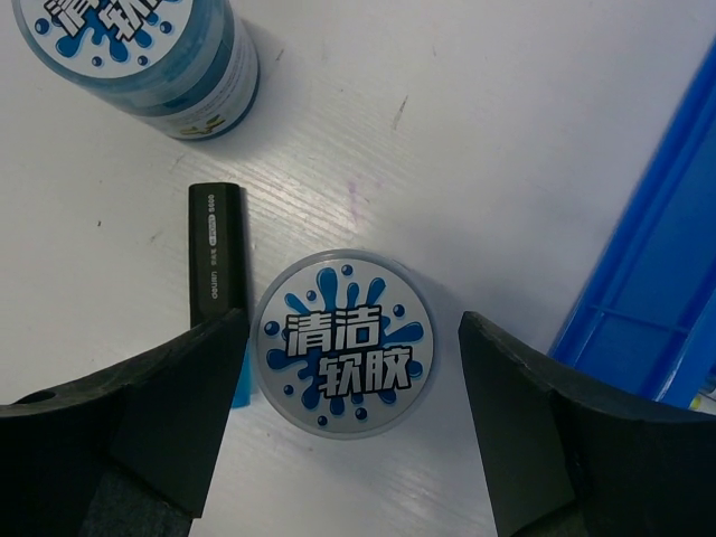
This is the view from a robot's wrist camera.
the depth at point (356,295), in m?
Around 0.14m
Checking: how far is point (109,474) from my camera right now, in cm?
Around 7cm
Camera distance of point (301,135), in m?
Around 0.21m
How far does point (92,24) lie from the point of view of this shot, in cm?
Around 14cm
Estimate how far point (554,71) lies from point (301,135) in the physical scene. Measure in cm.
Around 12cm
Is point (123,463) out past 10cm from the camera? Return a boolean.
False
